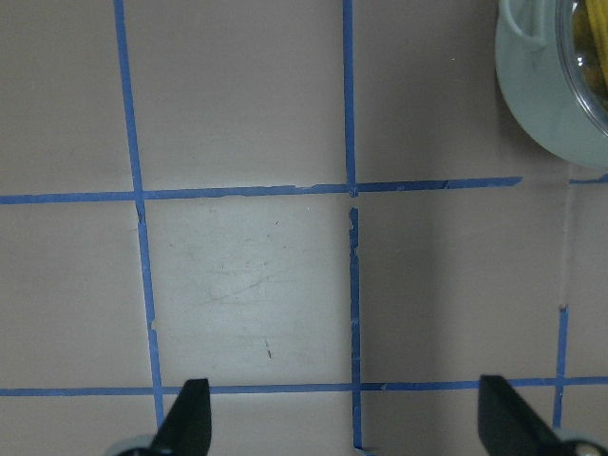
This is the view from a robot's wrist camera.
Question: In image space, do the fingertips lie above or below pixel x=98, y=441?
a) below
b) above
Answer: b)

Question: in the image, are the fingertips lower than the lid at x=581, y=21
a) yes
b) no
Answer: a)

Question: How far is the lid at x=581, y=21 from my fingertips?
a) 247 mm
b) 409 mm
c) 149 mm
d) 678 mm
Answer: b)

